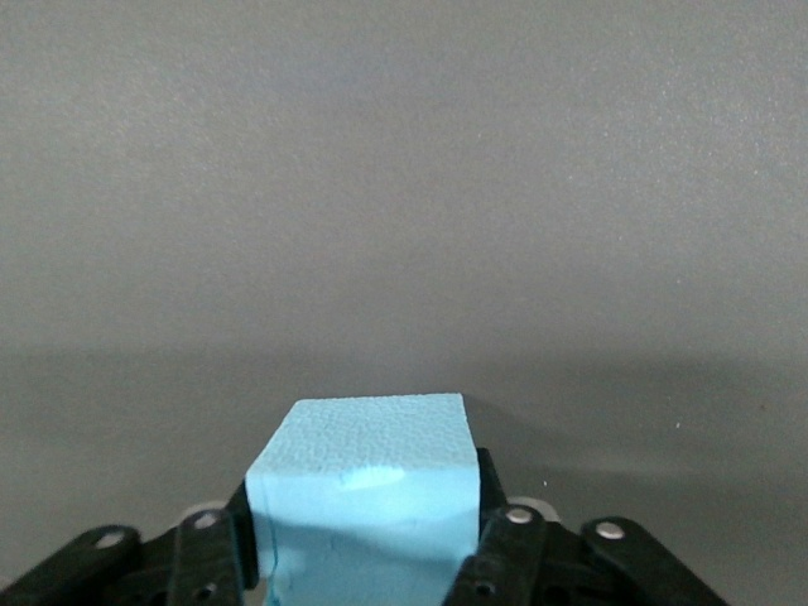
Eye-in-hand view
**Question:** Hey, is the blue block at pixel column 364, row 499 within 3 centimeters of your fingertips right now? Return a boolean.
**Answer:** false

